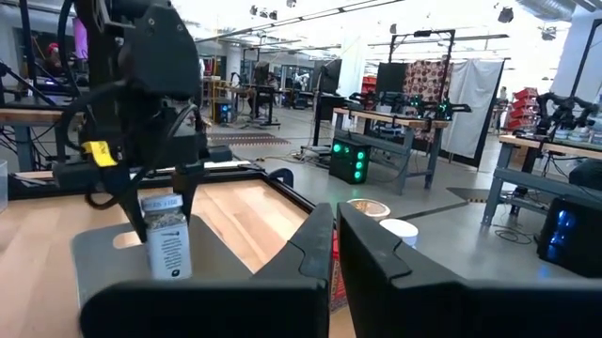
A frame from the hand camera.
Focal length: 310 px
What left-right and up-down translation of the end effector aligns it with the jar seen at [170, 250], leaving depth alone?
Answer: left 154mm, then down 147mm
how far is the jar seen at [170, 250] in front of gripper along the direction its pointing
Answer: around 188mm
